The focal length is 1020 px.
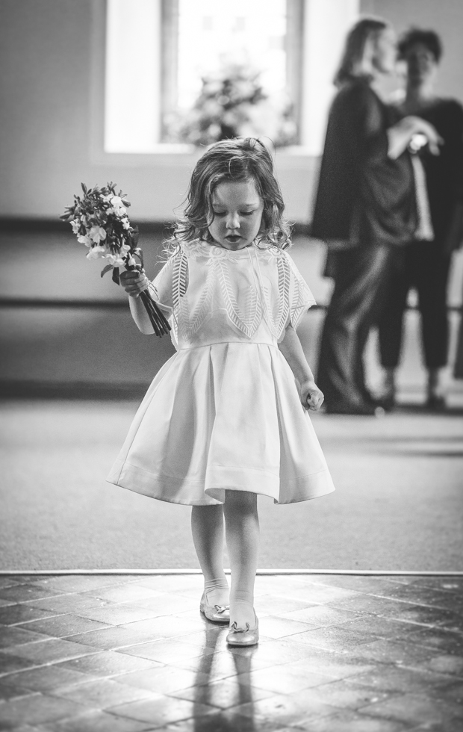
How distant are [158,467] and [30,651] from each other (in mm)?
425

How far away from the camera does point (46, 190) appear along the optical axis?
717 centimetres

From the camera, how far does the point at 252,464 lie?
194 centimetres

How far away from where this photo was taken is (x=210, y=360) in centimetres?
207

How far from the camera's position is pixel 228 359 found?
6.71 ft

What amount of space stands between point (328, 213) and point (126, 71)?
2.05 metres

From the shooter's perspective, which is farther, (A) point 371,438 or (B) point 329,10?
(B) point 329,10

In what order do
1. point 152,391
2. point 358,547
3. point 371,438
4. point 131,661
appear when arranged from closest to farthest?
point 131,661, point 152,391, point 358,547, point 371,438

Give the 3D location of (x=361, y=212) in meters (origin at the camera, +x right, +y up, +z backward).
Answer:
(0.82, 0.97, -6.44)

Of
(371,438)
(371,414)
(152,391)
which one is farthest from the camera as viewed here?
(371,414)

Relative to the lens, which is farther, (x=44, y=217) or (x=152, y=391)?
(x=44, y=217)

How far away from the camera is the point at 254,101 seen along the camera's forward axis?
7250 mm

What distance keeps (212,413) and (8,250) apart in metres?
5.49

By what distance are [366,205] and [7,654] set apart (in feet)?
16.5

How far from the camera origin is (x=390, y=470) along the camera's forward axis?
413 cm

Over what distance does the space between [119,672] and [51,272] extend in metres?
5.72

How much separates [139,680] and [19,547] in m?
1.08

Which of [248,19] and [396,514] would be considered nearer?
[396,514]

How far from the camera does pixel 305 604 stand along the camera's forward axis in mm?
2188

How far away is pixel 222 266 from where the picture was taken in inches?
82.0

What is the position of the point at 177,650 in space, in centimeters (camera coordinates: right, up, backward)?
(-10, -52, -186)

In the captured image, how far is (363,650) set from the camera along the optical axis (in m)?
1.87

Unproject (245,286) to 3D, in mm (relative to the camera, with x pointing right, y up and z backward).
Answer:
(28, 162, -2082)
